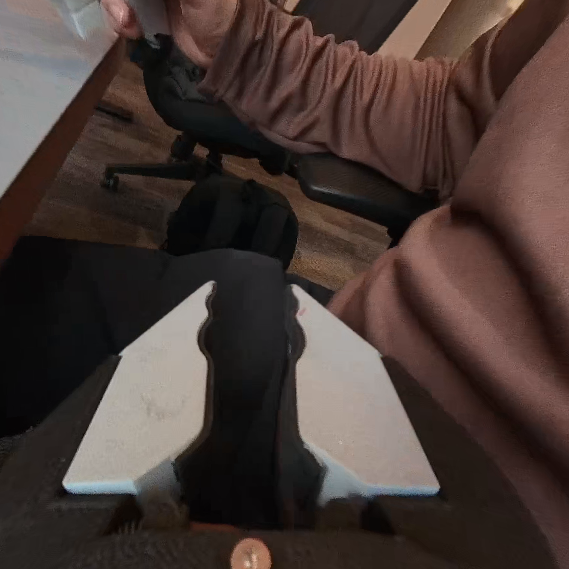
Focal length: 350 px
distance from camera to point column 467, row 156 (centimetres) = 31.7
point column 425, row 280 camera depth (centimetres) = 18.4
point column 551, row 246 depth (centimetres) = 15.0
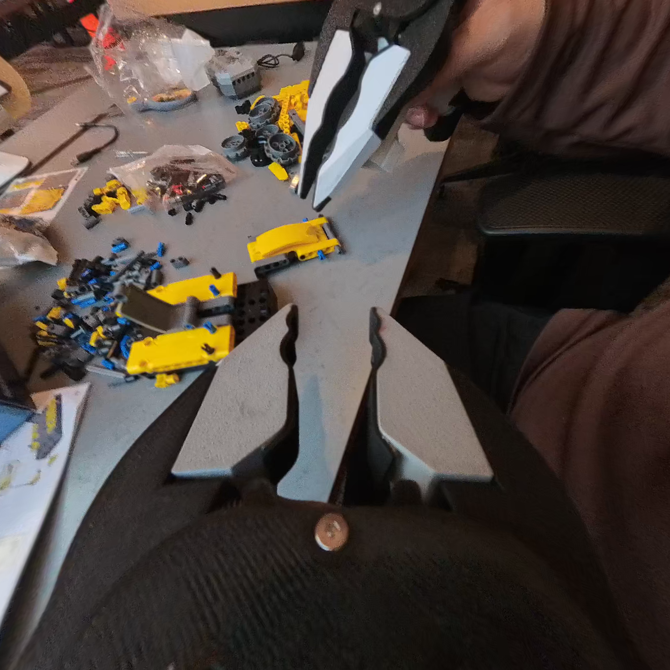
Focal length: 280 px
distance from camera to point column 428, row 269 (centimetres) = 106.5
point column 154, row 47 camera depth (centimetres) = 38.7
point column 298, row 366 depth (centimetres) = 20.7
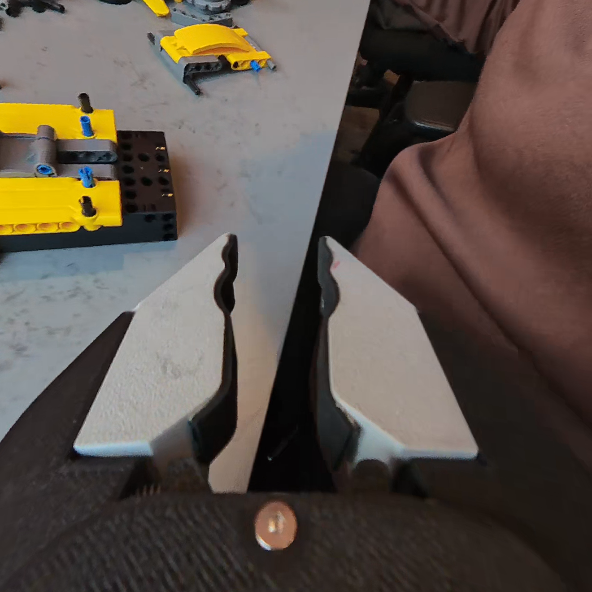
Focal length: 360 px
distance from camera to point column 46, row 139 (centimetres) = 14.7
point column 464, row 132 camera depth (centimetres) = 23.7
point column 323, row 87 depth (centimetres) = 28.6
